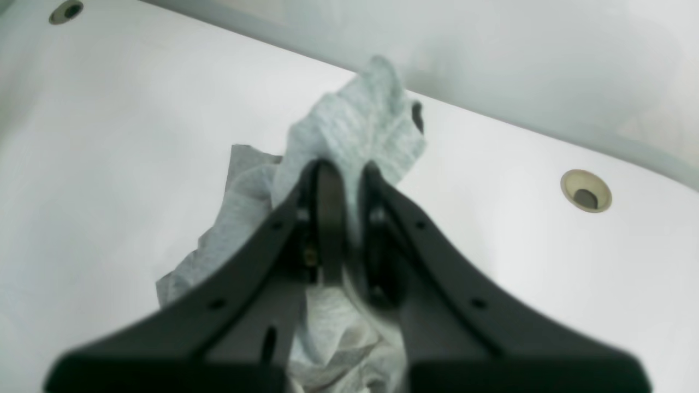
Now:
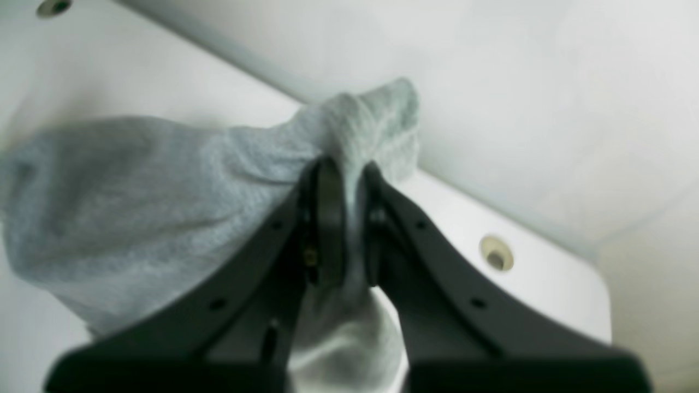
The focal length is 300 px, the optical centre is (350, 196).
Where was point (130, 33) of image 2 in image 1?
[139, 23]
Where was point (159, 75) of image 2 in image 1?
[173, 59]
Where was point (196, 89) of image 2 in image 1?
[211, 66]
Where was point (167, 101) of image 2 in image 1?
[184, 84]
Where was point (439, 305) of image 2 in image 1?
on the gripper
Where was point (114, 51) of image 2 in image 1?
[127, 44]
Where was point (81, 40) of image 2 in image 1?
[95, 40]
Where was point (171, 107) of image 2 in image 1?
[189, 90]
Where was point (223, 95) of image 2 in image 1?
[239, 67]
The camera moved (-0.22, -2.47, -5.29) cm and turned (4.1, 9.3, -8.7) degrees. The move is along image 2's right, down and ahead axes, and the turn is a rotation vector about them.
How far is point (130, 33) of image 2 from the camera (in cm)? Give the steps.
Match in image 1: (139, 23)
Lens distortion: small
Corrected for the turn = (139, 23) rotated by (-4.1, -9.3, 8.7) degrees = (100, -5)
Parallax in y = -5 - 33 = -38 px
Pixels from centre = -5 - 196 = -201 px
Depth = (focal length · move down - pixels from centre · move ahead) / parallax = (300 · (-2.47) - (-201) · (-5.29)) / (-38) = (-741 - 1063.29) / (-38) = -1804.29 / (-38) = 47.5 cm
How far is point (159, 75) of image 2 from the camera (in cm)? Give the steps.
Match in image 1: (173, 59)
Lens distortion: small
Corrected for the turn = (173, 59) rotated by (-4.1, -9.3, 8.7) degrees = (132, 40)
Parallax in y = 40 - 75 = -35 px
Pixels from centre = 40 - 196 = -156 px
Depth = (focal length · move down - pixels from centre · move ahead) / parallax = (300 · (-2.47) - (-156) · (-5.29)) / (-35) = (-741 - 825.24) / (-35) = -1566.24 / (-35) = 44.7 cm
